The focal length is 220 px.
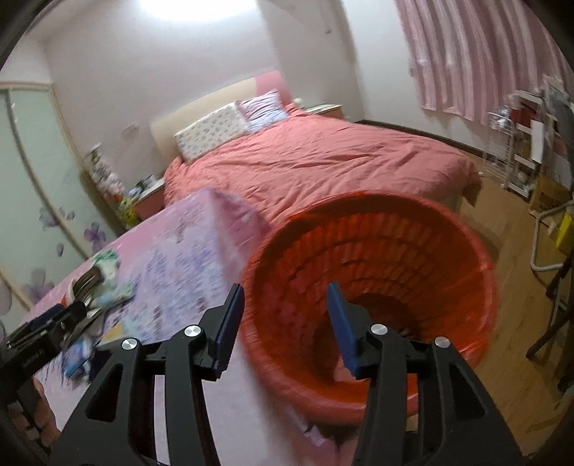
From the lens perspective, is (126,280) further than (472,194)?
No

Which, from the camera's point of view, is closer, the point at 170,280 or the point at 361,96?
the point at 170,280

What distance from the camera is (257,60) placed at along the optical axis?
6.137 feet

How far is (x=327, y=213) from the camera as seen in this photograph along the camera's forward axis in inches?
12.66

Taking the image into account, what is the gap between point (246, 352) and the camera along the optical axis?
0.570 ft

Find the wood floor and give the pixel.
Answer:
(516, 251)

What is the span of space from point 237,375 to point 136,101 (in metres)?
2.51

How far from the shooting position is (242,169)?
130.4 cm

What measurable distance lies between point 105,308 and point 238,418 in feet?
0.93

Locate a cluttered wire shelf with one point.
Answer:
[520,143]

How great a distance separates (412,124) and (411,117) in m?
0.09

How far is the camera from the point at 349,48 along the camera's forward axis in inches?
83.39

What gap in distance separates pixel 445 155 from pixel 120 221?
2951 mm

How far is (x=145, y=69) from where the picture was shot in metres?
1.42

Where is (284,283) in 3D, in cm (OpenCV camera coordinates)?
(-0.4, 7.1, 30.9)

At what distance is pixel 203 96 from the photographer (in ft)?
6.11

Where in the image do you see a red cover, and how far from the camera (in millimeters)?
(323, 161), 1046 millimeters

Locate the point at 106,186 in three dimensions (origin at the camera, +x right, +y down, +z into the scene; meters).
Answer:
(-1.830, -0.473, 1.656)

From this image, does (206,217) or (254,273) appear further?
(206,217)

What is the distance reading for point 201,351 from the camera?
6.6 cm
